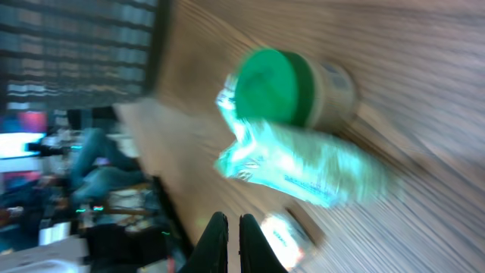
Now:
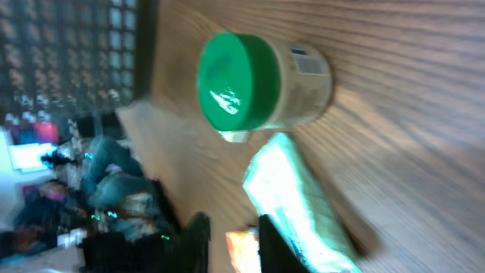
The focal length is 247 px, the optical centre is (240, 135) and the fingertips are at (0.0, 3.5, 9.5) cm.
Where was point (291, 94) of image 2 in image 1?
[326, 108]
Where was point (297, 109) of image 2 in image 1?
[326, 121]
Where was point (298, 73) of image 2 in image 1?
[332, 90]
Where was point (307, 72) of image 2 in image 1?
[337, 89]
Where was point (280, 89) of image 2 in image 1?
[316, 102]
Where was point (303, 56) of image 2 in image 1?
[335, 74]
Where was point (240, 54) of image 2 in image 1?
[285, 70]
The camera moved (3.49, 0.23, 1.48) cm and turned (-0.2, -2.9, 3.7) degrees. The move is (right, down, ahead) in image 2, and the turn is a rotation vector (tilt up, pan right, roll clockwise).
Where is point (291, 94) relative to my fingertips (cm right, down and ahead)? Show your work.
Same point in image 1: (326, 108)
Lens distortion: small
With the camera's turn undone = (326, 108) rotated by (0.2, 2.9, -3.7) degrees = (338, 101)
Shift in x = 338 − 291 = 47 px
Pixels from centre = 338 − 240 = 98 px
Depth = (focal length × move right − pixels from centre × move ahead) ÷ shift = (247 × 3.49 − 98 × 1.48) ÷ 47 = (862.03 − 145.04) ÷ 47 = 716.99 ÷ 47 = 15.3 cm
Right of the camera = (x − centre x) × depth ÷ focal length = (291 − 240) × 15.3 ÷ 247 = 3.2 cm
Down from the camera = (y − centre y) × depth ÷ focal length = (94 − 135) × 15.3 ÷ 247 = -2.5 cm
Offset = (right, down, depth) − fingertips = (3.2, -2.5, 15.3) − (0.0, 3.5, 9.5) = (3.2, -6.0, 5.8) cm
Between the fingers? no
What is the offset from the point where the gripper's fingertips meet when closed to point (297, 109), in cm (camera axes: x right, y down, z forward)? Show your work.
Same point in image 1: (326, 121)
Lens distortion: small
With the camera's turn undone = (326, 121) rotated by (0.2, 2.9, -3.7) degrees = (339, 114)
Shift in x = 339 − 297 = 42 px
Pixels from centre = 339 − 240 = 99 px
Depth = (focal length × move right − pixels from centre × move ahead) ÷ shift = (247 × 3.49 − 99 × 1.48) ÷ 42 = (862.03 − 146.52) ÷ 42 = 715.51 ÷ 42 = 17.0 cm
Right of the camera = (x − centre x) × depth ÷ focal length = (297 − 240) × 17.0 ÷ 247 = 3.9 cm
Down from the camera = (y − centre y) × depth ÷ focal length = (109 − 135) × 17.0 ÷ 247 = -1.8 cm
Offset = (right, down, depth) − fingertips = (3.9, -1.8, 17.0) − (0.0, 3.5, 9.5) = (3.9, -5.3, 7.5) cm
Between the fingers? no
